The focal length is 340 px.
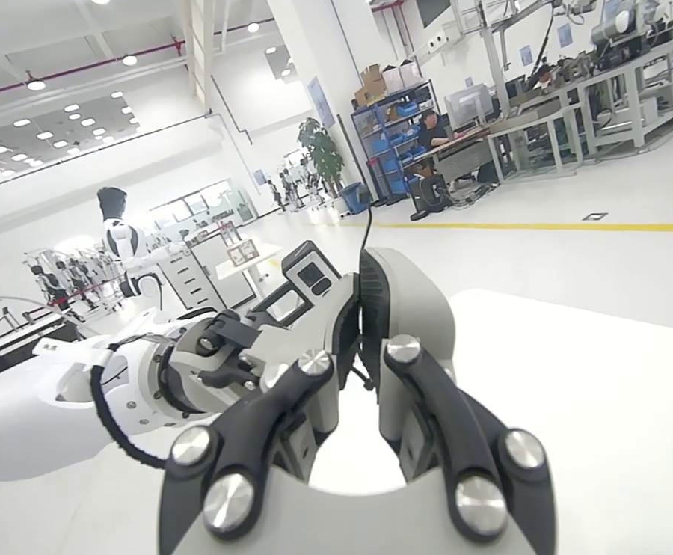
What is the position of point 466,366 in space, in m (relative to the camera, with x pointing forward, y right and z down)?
(0.573, 0.232, 0.155)

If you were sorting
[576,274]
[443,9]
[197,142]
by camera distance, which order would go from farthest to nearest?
[197,142] → [443,9] → [576,274]

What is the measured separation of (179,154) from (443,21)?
5514 millimetres

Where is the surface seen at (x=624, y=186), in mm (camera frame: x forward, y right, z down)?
(2420, 2263, -714)

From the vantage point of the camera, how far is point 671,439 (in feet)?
1.115

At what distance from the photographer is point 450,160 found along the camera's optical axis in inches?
151.98

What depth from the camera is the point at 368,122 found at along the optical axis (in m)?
4.273

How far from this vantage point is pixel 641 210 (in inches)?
80.56

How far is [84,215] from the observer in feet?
21.037

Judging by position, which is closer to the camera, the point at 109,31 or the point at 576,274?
the point at 576,274

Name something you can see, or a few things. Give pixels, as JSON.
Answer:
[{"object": "zip tie", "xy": [368, 227]}]

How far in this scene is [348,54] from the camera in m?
4.164

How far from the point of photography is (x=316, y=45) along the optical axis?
159.33 inches

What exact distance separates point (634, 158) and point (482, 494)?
400.9 cm

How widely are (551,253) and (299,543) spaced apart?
2.479 metres

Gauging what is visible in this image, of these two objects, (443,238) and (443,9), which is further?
(443,9)

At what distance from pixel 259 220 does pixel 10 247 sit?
4133 mm

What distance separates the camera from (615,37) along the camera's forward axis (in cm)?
275.8
